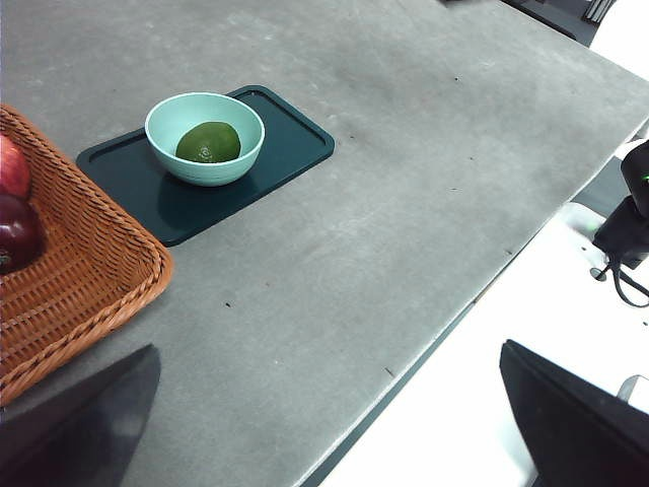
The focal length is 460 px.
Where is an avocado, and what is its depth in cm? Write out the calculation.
Position in the image: (208, 142)
Edge pixels: (178, 142), (239, 142)
Size in the image = 239 - 178 = 61 px
Actual size ≈ 6.3 cm
Distance = focal length * actual size / size in the image = 460 * 6.3 / 61 = 47.5 cm
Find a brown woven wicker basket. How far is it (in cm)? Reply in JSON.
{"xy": [92, 274], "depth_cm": 40.9}
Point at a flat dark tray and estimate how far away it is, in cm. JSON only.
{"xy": [274, 153], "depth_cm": 56.0}
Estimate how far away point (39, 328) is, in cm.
37.1
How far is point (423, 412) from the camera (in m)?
0.393
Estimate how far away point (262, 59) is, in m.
0.692
